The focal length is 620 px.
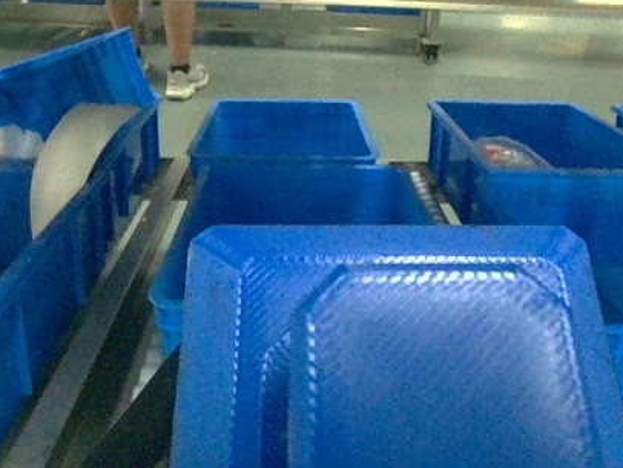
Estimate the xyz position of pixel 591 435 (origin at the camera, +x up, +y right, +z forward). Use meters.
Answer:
(-0.020, 0.028, 0.063)

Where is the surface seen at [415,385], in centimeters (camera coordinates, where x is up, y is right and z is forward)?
(-1.5, 1.1, 6.4)

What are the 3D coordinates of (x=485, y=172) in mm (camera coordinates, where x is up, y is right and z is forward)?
(99, 280, 1000)

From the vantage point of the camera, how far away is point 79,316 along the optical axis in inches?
33.82

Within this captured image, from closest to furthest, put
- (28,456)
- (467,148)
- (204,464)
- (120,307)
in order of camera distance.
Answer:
1. (204,464)
2. (28,456)
3. (120,307)
4. (467,148)

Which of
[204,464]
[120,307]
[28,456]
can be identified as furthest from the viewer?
[120,307]

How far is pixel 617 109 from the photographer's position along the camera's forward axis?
1384 mm

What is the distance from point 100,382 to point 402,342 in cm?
75.2

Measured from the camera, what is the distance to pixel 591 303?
0.219ft

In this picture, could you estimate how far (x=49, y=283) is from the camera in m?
0.751

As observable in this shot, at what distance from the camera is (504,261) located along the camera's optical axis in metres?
0.066

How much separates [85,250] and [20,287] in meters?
0.229

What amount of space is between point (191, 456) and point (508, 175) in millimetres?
979

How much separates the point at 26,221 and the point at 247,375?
0.999 m

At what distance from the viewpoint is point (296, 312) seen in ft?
0.212

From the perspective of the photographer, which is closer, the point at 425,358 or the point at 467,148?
the point at 425,358

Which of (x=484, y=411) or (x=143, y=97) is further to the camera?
(x=143, y=97)

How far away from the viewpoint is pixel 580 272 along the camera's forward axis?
66 mm

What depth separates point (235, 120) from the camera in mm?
1398

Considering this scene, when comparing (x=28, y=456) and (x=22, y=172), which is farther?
(x=22, y=172)

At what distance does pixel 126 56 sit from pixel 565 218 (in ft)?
2.865

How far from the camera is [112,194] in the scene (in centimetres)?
100.6
